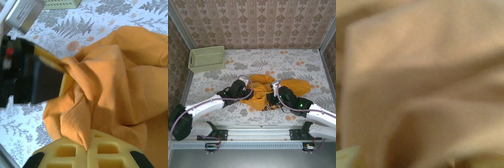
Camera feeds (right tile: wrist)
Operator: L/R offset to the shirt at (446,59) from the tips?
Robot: Around 0.018 meters right.
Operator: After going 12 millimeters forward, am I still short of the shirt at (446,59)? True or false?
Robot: True.
